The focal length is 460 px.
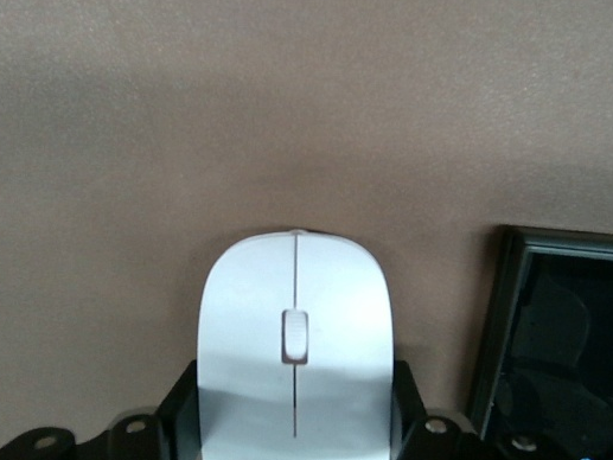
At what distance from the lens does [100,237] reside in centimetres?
14.5

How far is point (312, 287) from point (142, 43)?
83 millimetres

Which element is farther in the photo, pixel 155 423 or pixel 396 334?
pixel 396 334

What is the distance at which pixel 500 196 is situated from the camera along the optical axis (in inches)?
5.36

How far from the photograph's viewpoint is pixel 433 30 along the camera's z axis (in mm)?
126

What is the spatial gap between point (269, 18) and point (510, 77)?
0.070 m

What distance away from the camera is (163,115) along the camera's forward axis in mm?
135

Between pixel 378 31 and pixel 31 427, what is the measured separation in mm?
173

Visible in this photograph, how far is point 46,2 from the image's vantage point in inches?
5.07

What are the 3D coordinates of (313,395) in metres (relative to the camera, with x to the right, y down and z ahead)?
(0.002, 0.046, 0.128)

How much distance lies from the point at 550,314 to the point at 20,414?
0.177 metres

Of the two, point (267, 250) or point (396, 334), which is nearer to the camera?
point (267, 250)

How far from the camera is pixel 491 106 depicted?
13.0cm

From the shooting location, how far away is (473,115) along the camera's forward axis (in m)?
0.131

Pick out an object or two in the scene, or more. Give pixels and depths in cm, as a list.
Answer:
- mouse [294,378]: 12.8 cm

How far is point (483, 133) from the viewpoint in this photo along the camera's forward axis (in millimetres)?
132

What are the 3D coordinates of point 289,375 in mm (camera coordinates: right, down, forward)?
(-4, 40, 128)
